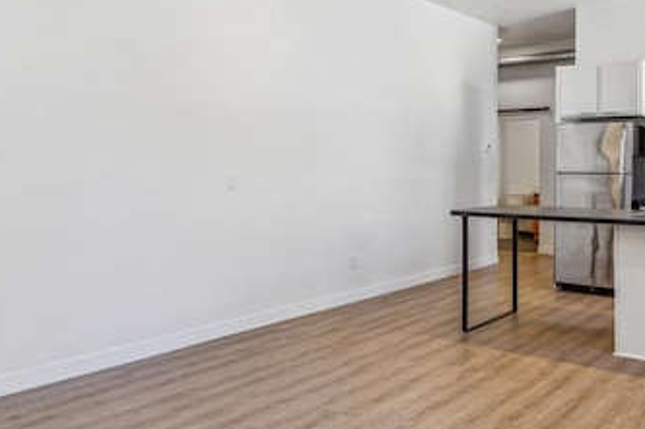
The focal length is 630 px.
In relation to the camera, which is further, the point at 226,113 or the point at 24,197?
the point at 226,113

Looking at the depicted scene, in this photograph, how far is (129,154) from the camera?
413 cm

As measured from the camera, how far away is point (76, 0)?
3.85 meters

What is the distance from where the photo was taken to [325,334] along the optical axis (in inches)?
182

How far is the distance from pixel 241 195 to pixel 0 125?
1.60 metres

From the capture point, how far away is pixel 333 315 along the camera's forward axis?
5191 mm

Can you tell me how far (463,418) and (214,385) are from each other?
4.65 ft

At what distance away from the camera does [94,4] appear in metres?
3.92

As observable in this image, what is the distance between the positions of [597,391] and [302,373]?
166 centimetres

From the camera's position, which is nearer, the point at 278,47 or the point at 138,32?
the point at 138,32

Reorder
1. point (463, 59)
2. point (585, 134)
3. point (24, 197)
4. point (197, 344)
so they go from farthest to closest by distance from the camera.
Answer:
point (463, 59), point (585, 134), point (197, 344), point (24, 197)

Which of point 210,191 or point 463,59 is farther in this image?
point 463,59

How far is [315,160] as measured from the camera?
5250mm

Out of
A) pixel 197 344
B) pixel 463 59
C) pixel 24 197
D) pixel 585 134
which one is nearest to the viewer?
pixel 24 197

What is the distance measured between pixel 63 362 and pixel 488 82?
5.29 m

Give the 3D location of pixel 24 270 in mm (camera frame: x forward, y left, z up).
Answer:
(3747, 1540, -284)

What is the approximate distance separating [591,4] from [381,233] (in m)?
3.18

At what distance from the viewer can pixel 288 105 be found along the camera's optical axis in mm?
5024

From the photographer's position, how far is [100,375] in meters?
3.97

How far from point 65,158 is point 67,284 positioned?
71 cm

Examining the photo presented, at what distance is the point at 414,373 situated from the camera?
3680mm

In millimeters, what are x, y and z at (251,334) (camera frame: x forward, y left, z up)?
(4704, 465, -840)

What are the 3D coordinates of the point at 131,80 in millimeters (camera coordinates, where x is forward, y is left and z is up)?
(4118, 1139, 834)
